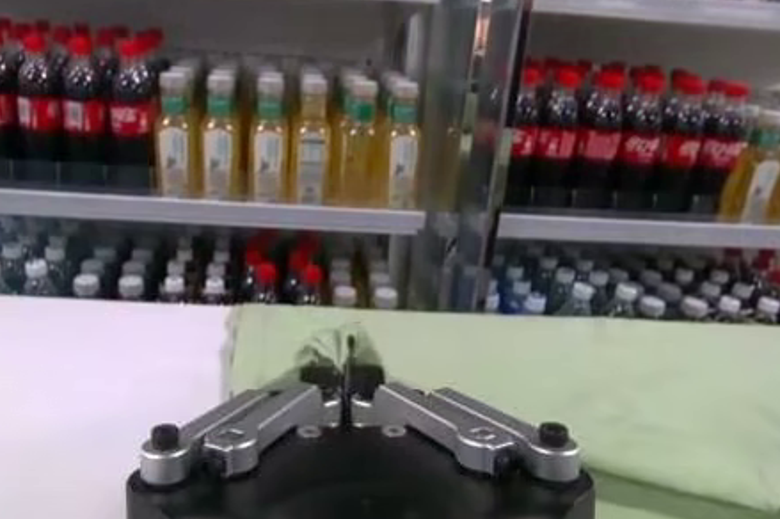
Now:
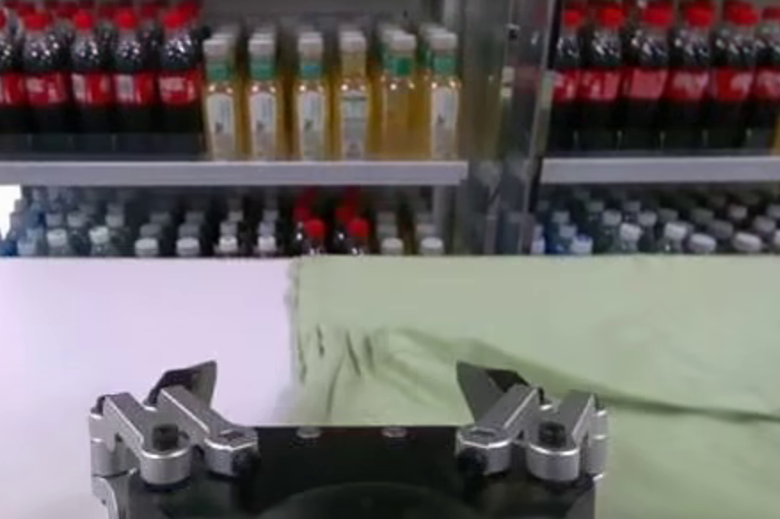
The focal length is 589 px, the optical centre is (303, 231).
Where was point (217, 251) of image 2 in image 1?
[162, 291]
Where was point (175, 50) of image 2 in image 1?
[129, 80]
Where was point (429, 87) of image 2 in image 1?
[388, 135]
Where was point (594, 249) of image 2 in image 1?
[548, 307]
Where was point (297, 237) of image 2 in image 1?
[247, 281]
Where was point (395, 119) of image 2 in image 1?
[353, 165]
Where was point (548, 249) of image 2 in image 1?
[502, 305]
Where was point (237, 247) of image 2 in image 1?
[183, 288]
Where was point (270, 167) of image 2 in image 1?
[224, 207]
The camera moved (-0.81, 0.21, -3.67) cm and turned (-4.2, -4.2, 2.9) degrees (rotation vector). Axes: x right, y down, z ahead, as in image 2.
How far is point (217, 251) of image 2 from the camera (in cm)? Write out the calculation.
In image 1: (162, 291)
Lens distortion: small
With the camera's turn undone = (162, 291) rotated by (4.2, 4.2, -2.9) degrees = (210, 253)
Disparity in x = 210 − 217 = -7 px, too small to triangulate
Depth by eye ≈ 105.4 cm
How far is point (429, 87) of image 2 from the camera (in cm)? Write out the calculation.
In image 1: (388, 135)
Lens distortion: small
With the camera's turn undone = (388, 135) rotated by (4.2, 4.2, -2.9) degrees = (428, 83)
Disparity in y = 83 − 87 = -4 px, too small to triangulate
Depth by eye ≈ 94.5 cm
